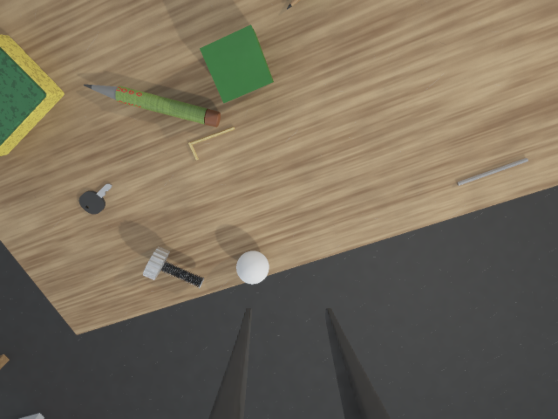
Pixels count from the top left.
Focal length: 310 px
how far away is the hex key near column 207, row 138 from the camera in this shot
34.1cm

how far away is the ball near column 252, row 267 from the camera in this shot
36.4cm

how far away is the bolt near column 160, row 264 from the camera in this shot
36.8cm

how far away is the cube near column 237, row 64 from the camera in this shot
27.1cm

how far away is the spot at pixel column 549, row 359 from the camera in this shot
155.8cm

how far away is the marker near column 159, row 104 from the camera in this shot
31.5cm

